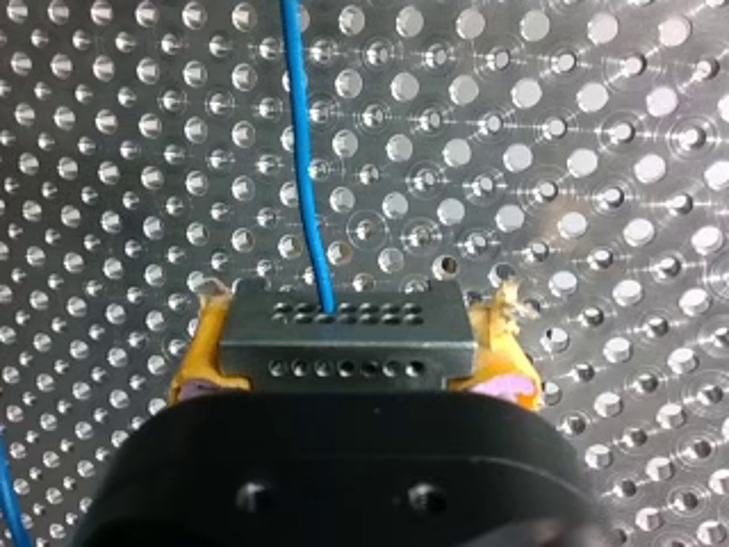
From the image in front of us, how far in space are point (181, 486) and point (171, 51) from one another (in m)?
0.215

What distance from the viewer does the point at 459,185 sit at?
0.233 metres

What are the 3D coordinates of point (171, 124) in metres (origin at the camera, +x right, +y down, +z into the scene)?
(-0.073, -0.057, 0.258)

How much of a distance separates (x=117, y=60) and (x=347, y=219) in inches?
4.25

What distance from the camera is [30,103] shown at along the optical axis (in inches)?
10.83

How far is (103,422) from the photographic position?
303 millimetres

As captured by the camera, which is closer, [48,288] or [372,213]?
[372,213]

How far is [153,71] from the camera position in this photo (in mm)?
257

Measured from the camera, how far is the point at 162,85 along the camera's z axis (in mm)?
256

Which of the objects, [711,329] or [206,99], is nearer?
[711,329]

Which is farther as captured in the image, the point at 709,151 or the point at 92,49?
the point at 92,49

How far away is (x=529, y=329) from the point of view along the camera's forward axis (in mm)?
238

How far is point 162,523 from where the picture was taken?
68 mm

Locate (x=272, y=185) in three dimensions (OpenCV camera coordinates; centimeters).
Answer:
(-3.4, -3.3, 25.3)

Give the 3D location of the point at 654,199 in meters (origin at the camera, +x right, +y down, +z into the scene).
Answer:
(0.090, -0.023, 0.216)

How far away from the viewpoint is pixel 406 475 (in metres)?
0.074

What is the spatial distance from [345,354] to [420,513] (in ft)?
0.153

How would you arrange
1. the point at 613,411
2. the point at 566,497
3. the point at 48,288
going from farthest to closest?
the point at 48,288, the point at 613,411, the point at 566,497

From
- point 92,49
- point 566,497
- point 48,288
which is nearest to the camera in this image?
point 566,497

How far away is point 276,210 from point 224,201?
2.2 cm

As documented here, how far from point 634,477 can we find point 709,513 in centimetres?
2.6

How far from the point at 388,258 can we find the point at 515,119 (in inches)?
2.54

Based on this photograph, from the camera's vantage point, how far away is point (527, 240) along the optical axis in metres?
0.231
